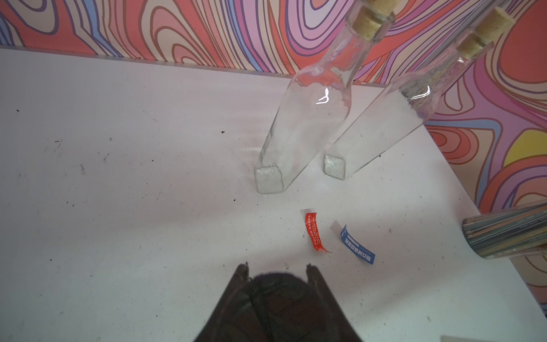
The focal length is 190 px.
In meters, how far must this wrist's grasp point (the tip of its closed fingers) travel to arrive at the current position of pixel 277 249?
0.210

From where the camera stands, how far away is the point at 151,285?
232mm

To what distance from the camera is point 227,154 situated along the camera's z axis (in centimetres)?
34.1

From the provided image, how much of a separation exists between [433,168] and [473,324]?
1.038 ft

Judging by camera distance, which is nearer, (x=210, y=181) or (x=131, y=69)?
(x=210, y=181)

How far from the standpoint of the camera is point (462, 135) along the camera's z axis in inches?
22.54

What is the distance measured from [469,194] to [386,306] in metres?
0.495

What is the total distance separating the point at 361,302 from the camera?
0.971 ft

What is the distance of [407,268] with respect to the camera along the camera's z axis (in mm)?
348

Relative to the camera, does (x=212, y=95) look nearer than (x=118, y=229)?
No

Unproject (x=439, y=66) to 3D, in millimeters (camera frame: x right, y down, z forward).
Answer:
(182, -105, 211)

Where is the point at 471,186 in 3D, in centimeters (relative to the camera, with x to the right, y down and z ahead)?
(57.6, 5.1, 56.1)

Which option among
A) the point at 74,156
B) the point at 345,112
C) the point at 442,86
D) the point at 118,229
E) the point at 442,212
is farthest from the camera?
the point at 442,212

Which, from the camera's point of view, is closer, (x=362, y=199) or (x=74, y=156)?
(x=74, y=156)

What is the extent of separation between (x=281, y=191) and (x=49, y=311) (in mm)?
301

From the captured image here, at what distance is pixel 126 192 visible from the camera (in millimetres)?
267

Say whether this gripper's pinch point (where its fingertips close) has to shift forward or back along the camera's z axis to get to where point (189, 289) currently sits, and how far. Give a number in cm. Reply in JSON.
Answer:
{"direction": "forward", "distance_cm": 14.5}

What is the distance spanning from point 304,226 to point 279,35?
0.393m

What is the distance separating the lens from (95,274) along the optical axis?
0.724 feet

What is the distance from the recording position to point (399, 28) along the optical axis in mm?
502

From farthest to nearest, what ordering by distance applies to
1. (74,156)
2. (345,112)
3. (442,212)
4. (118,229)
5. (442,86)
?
(442,212), (74,156), (118,229), (442,86), (345,112)

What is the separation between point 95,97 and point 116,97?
0.029m

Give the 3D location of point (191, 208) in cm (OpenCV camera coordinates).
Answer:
(-12.3, 5.6, 28.3)

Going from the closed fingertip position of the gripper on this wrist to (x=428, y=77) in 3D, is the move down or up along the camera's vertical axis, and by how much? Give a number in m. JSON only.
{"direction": "up", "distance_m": 0.148}

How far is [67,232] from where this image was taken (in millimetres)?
229

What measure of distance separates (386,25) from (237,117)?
0.983ft

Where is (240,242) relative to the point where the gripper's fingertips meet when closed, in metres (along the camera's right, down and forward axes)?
(-0.051, 0.053, 0.188)
